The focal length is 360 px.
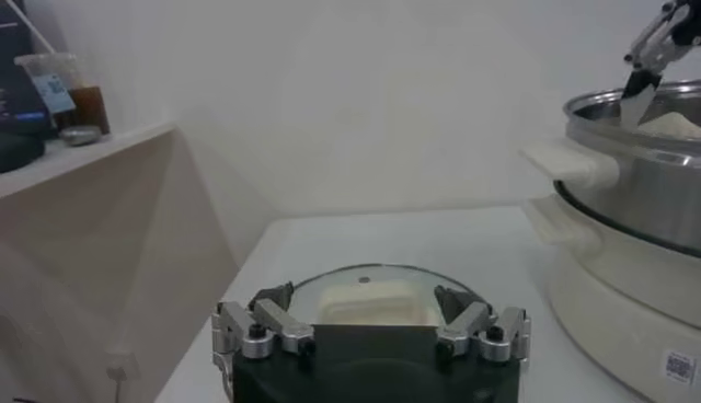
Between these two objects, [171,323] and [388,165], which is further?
[171,323]

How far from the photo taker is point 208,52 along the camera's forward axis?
60.3 centimetres

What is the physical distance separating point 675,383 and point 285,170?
578 mm

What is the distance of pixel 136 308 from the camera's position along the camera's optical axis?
840 millimetres

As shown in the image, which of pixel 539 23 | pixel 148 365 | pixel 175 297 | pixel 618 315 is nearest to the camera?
pixel 618 315

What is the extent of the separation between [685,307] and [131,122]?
79.3cm

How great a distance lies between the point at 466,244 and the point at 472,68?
0.915ft

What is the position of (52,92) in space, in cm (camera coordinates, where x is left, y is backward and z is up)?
(44.0, -52.2, 16.2)

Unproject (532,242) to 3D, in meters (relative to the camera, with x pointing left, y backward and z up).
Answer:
(-0.265, -0.525, -0.057)

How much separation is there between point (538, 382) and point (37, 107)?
32.80 inches

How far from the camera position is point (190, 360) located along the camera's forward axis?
1.305 feet

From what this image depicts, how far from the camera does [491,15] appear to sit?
541 mm

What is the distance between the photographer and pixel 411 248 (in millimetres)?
549

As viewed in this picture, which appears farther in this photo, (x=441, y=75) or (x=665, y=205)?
(x=441, y=75)

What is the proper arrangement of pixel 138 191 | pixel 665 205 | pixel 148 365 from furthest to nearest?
1. pixel 148 365
2. pixel 138 191
3. pixel 665 205

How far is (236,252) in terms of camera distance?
0.753 meters

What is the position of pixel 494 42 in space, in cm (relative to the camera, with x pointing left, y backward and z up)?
(-22.0, -55.4, 24.9)

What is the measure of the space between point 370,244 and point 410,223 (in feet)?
0.290

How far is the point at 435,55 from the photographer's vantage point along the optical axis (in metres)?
0.569

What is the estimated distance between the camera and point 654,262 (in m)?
0.250

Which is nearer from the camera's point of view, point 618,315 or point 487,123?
point 618,315

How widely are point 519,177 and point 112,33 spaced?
74.4 cm

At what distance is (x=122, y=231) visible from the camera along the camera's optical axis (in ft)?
2.500
